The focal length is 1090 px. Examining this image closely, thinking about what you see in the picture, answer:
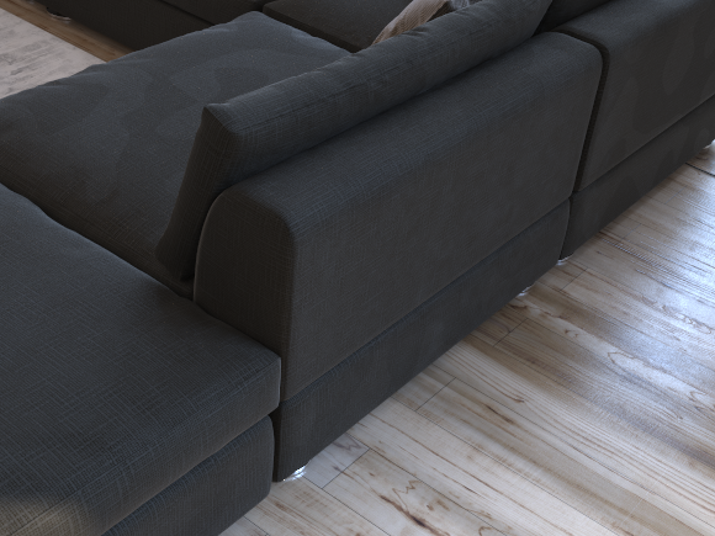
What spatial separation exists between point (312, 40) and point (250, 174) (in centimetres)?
103

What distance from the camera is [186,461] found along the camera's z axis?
1.61m

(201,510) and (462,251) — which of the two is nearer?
(201,510)

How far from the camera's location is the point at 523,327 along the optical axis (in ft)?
7.87

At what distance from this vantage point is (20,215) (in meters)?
1.96

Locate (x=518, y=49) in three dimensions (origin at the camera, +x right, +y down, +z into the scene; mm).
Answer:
(324, -439, 2183)

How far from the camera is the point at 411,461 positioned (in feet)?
6.68

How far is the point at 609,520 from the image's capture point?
196cm

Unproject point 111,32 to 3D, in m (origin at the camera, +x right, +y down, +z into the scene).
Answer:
(-0.73, -0.70, 3.28)

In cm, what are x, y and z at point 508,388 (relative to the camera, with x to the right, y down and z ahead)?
(31, 25, 223)

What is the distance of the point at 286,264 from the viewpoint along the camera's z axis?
164 centimetres

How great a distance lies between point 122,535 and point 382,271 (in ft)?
1.99

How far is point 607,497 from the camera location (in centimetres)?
200

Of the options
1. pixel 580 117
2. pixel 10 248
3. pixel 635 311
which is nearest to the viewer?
pixel 10 248

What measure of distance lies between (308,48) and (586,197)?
2.43 ft

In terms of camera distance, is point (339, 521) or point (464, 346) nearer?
point (339, 521)

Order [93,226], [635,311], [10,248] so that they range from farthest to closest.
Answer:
1. [635,311]
2. [93,226]
3. [10,248]

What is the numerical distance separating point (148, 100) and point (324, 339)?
0.76 metres

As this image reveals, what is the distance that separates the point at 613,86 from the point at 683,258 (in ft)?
1.87

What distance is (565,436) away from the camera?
6.97 ft

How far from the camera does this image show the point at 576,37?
7.50 feet

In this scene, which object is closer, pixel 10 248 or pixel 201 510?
pixel 201 510

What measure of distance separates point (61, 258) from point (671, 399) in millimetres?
1244
